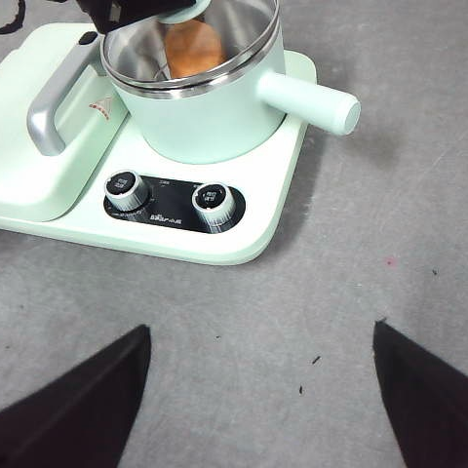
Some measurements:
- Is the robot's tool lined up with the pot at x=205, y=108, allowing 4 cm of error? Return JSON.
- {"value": false}
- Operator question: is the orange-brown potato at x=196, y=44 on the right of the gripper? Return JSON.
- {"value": false}
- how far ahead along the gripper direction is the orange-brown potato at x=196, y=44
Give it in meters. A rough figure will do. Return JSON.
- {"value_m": 0.30}
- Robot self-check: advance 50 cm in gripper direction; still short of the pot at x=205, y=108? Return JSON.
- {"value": false}
